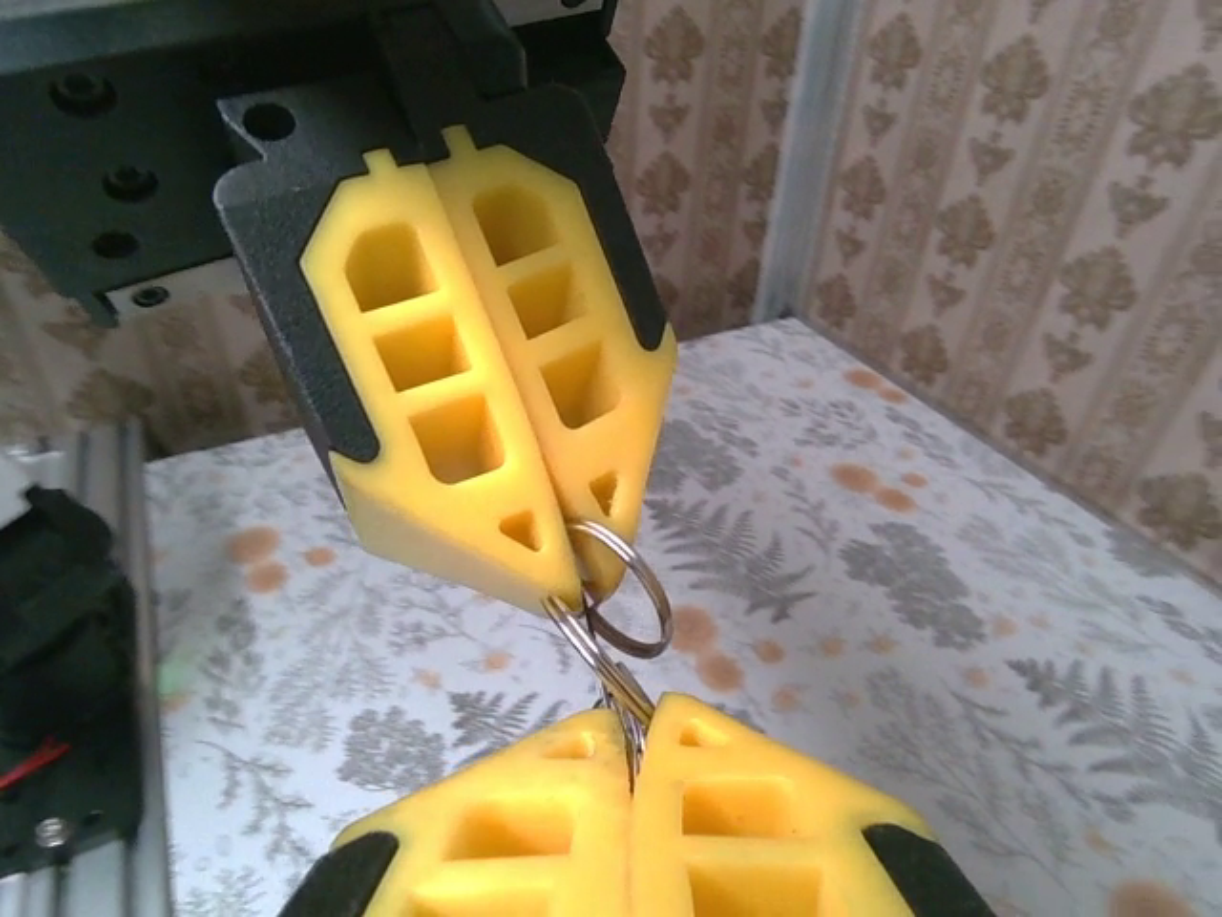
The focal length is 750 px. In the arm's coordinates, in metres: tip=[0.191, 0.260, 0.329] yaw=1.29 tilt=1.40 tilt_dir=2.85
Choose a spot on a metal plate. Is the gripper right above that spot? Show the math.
Metal plate: at (117, 879)
Spot straight below the gripper: (626, 742)
Error right in the picture ≈ -0.236 m
Error up in the picture ≈ 0.126 m (measured parallel to the ground, though from here the point appears below the landing spot)
Picture right, in the arm's axes = (cos(yaw), sin(yaw)) = (cos(1.29), sin(1.29)) = (0.277, 0.961)
Picture up, in the arm's axes = (-sin(yaw), cos(yaw)) = (-0.961, 0.277)
Move = error right · picture right + error up · picture up = -0.236 · (0.277, 0.961) + 0.126 · (-0.961, 0.277) = (-0.186, -0.192) m
Goal = tip + move = (0.191, 0.260) + (-0.186, -0.192) = (0.005, 0.068) m
Distance to move = √((-0.186)² + (-0.192)²) = 0.267 m
Lined up (within 0.02 m)? 0.267 ≥ 0.02, so no
